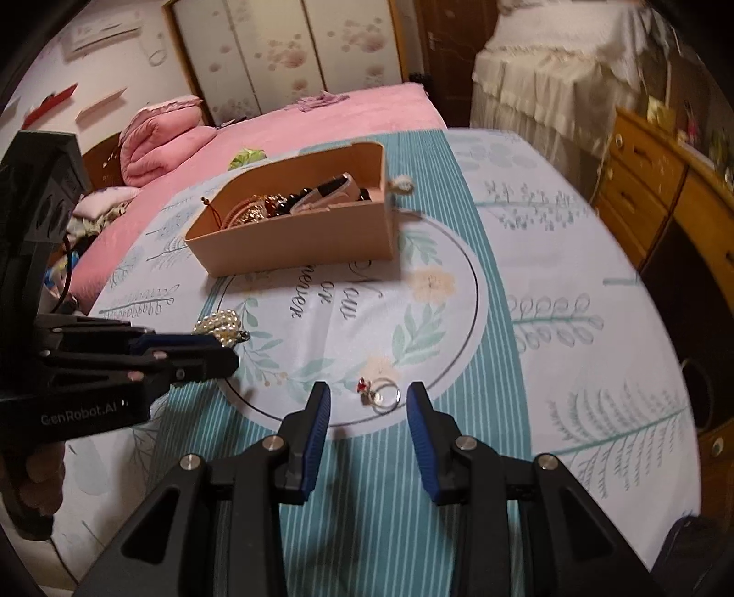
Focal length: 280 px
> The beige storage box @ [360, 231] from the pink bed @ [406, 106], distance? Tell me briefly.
About 1097 mm apart.
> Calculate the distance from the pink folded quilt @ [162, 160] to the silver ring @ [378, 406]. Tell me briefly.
About 1932 mm, straight-line.
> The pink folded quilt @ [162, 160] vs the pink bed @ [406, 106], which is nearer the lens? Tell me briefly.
Closer: the pink bed
